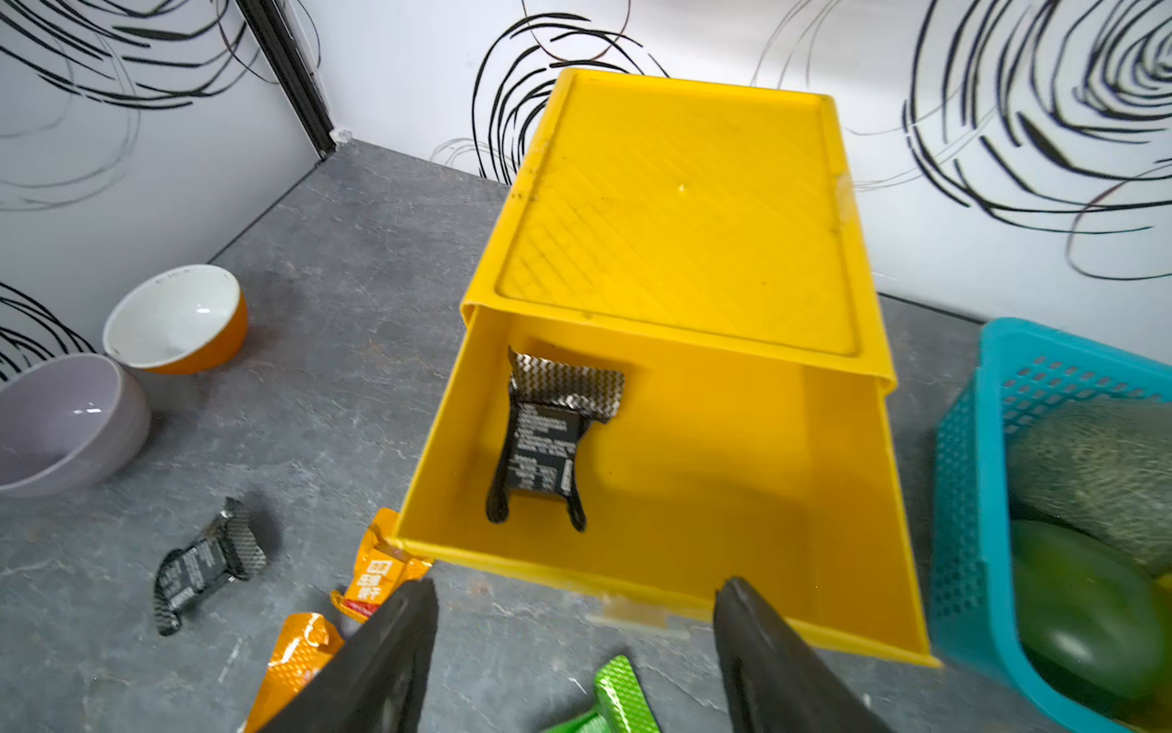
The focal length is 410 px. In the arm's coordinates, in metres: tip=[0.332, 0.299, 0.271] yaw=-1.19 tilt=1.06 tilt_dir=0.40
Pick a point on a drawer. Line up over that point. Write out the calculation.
Drawer: pixel (679, 210)
Where the gripper would land: (590, 643)
Error right in the picture ≈ 0.053 m
Error up in the picture ≈ 0.175 m
Picture right, in the arm's axes = (cos(yaw), sin(yaw)) = (cos(-1.19), sin(-1.19)) = (0.372, -0.928)
Picture up, in the arm's axes = (-sin(yaw), cos(yaw)) = (0.928, 0.372)
Move = error right × picture right + error up × picture up = 0.053 × (0.372, -0.928) + 0.175 × (0.928, 0.372) = (0.182, 0.016) m
Goal = tip + move = (0.332, 0.299) + (0.182, 0.016) = (0.514, 0.315) m
Length of the move = √(0.182² + 0.016²) = 0.183 m
Lined up before the move (within 0.02 m)? 0.183 ≥ 0.02, so no
